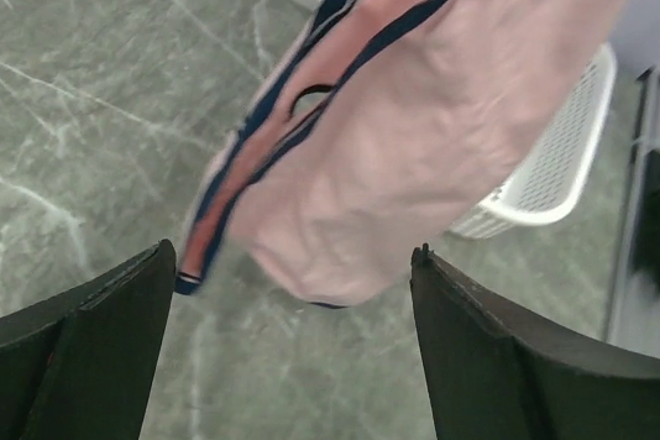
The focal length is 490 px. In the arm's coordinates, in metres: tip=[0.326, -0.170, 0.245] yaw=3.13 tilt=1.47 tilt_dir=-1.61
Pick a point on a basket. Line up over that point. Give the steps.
Basket: at (543, 190)
Going straight down, the gripper lands at: (221, 401)
Error right in the image ≈ 0.278 m
Error up in the image ≈ 0.195 m
Image right, in the arm's axes = (cos(yaw), sin(yaw)) = (cos(3.13), sin(3.13)) = (-1.000, 0.012)
Image up, in the arm's axes = (-sin(yaw), cos(yaw)) = (-0.012, -1.000)
Move = error right × image right + error up × image up = 0.278 × (-1.000, 0.012) + 0.195 × (-0.012, -1.000) = (-0.280, -0.192) m
Goal = tip + move = (0.326, -0.170) + (-0.280, -0.192) = (0.046, -0.362) m
Length of the move = √((-0.280)² + (-0.192)²) = 0.340 m
Lined up already (within 0.02 m)? 0.340 ≥ 0.02, so no
